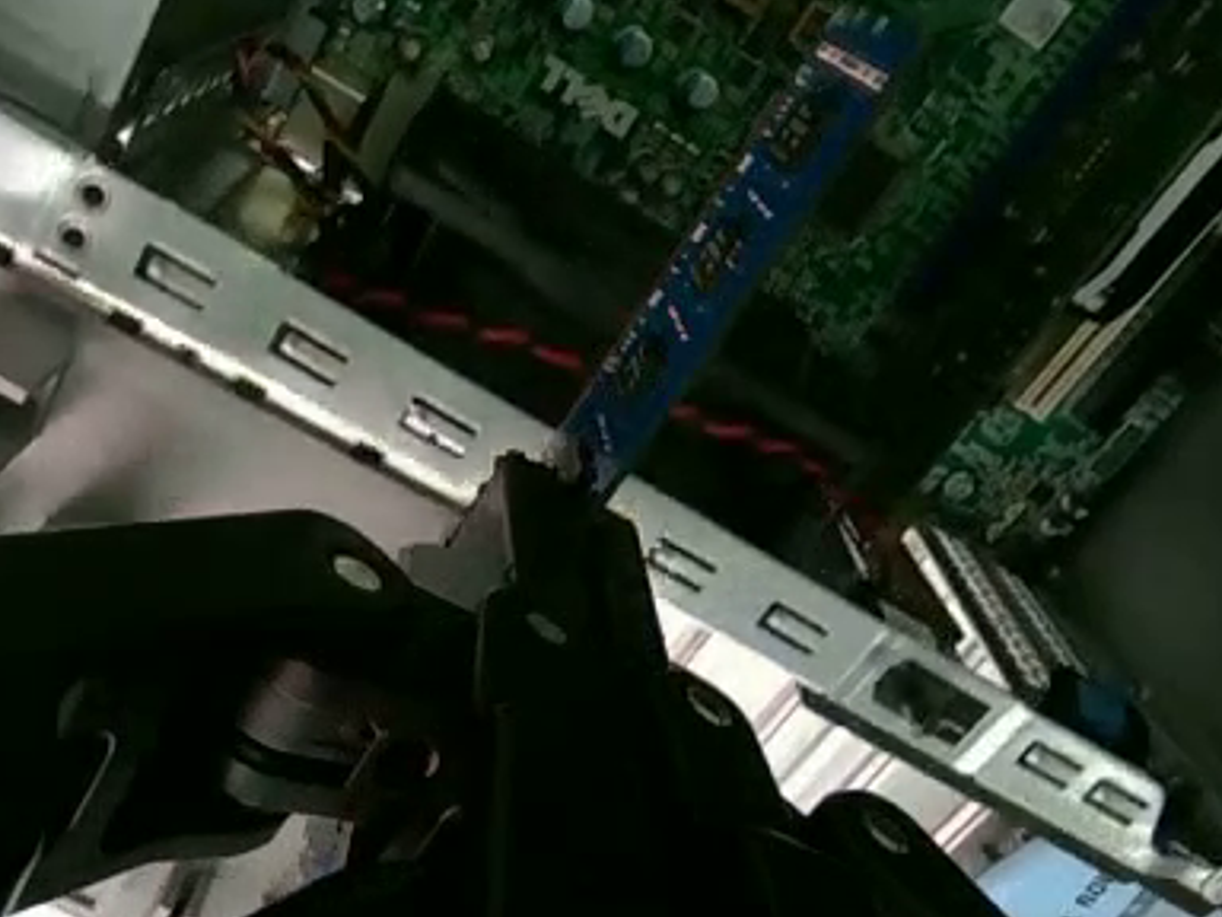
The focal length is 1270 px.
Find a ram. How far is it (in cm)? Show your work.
Location: (720, 249)
Opposite edges: (586, 462), (884, 21)
Size in pixels = √((884 − 586)² + (462 − 21)²) = 532 px
Real size ≈ 6.2 cm
Depth = focal length × real size / size in pixels = 1270 × 6.2 / 532 = 14.8 cm
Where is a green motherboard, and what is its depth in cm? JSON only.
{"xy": [784, 17], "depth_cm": 29.9}
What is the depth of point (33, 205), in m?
0.178
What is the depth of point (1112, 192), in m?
0.262
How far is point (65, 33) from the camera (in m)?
0.179
